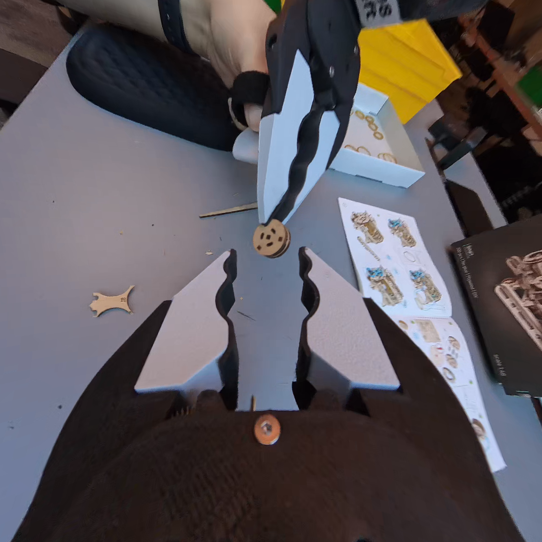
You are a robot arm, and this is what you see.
How much distance separates the camera from point (341, 321)?
It's roughly 8.3 cm from the lens.
Please identify which of point (96, 58) and point (73, 378) is nearest the camera.
I'd say point (73, 378).
Which is nearer to us in this shot, point (50, 431) or point (10, 197)?
Going with point (50, 431).
what depth is point (480, 43) at
It's about 159.5 cm away.
does the camera sit more than 3 cm from point (181, 355)
(Y/N)
Y
